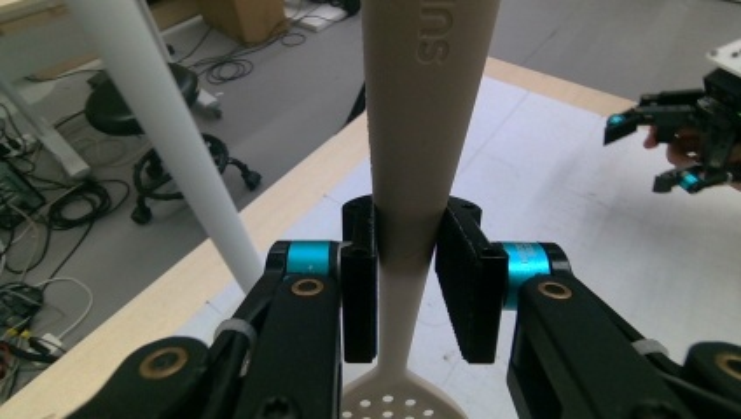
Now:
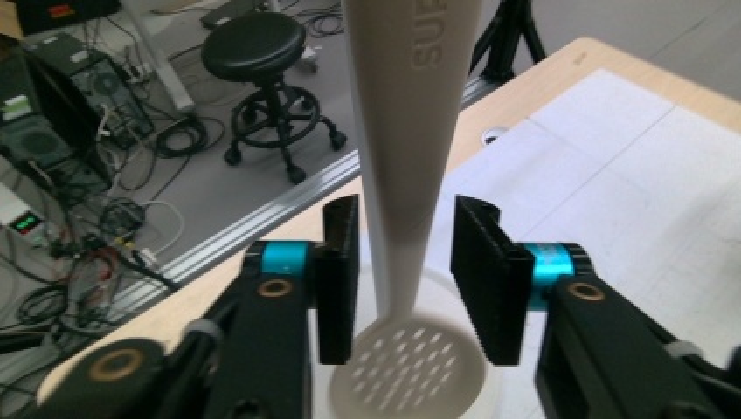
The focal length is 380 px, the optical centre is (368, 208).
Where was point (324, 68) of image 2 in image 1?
[228, 113]
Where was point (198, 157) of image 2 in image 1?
[102, 223]
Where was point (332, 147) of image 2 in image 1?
[248, 187]
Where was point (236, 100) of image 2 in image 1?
[138, 156]
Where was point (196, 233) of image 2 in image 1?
[109, 303]
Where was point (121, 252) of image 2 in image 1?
[16, 344]
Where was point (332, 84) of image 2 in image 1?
[238, 127]
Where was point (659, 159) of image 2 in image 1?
[522, 138]
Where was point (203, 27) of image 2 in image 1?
[91, 88]
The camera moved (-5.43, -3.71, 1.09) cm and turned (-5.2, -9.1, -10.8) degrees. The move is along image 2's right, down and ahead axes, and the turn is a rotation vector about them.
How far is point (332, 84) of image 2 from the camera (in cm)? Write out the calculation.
Same point in image 1: (238, 127)
Lens distortion: small
Corrected for the turn = (238, 127) rotated by (5.2, 9.1, 10.8) degrees = (320, 77)
Shift in x = 320 - 332 = -12 px
Pixels from centre = 320 - 368 = -48 px
Depth = (focal length * move right - pixels from centre * move ahead) / shift = (380 * (-5.43) - (-48) * 1.09) / (-12) = (-2063.4 - (-52.32)) / (-12) = -2011.08 / (-12) = 167.6 cm
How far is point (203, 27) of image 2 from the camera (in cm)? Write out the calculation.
Same point in image 1: (91, 88)
Lens distortion: small
Corrected for the turn = (91, 88) rotated by (5.2, 9.1, 10.8) degrees = (194, 20)
Shift in x = 194 - 203 = -9 px, too small to triangulate
Depth by eye: about 203.4 cm
